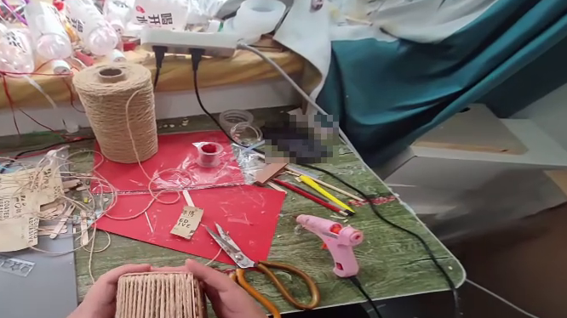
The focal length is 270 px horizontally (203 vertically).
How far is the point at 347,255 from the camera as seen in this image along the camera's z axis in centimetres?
41.4

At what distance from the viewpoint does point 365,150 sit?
2.857 feet

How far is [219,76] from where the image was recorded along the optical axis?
1.892ft

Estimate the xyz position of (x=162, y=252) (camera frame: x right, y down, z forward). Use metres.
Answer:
(-0.174, 0.185, 0.368)

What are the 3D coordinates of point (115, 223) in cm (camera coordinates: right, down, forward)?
(-26.7, 12.7, 38.1)

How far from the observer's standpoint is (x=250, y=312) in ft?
0.677

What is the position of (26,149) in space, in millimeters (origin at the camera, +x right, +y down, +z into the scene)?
(-529, -58, 462)

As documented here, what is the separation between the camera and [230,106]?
0.695 m

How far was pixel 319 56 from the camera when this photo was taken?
0.644m

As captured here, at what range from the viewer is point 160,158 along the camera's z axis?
21.44 inches

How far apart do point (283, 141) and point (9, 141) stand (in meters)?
0.601

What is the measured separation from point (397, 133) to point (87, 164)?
2.311 feet

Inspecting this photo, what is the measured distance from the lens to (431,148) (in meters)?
0.850

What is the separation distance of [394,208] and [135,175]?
0.478 metres

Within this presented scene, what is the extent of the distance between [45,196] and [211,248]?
322mm

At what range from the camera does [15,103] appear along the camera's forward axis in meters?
0.420

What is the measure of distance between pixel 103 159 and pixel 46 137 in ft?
0.567

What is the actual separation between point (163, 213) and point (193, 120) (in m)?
0.346
